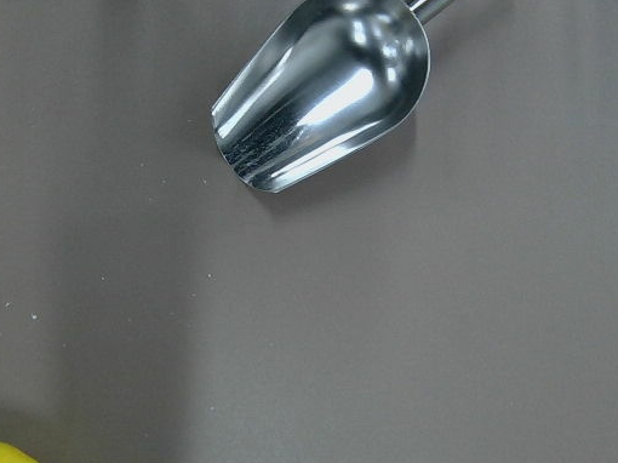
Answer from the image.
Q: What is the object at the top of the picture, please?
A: A shiny metal scoop
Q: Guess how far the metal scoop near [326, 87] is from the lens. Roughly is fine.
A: ~14in
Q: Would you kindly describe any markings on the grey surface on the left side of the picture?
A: The grey surface has a few small, pale specks scattered on it.
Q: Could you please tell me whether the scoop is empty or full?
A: The scoop is empty.
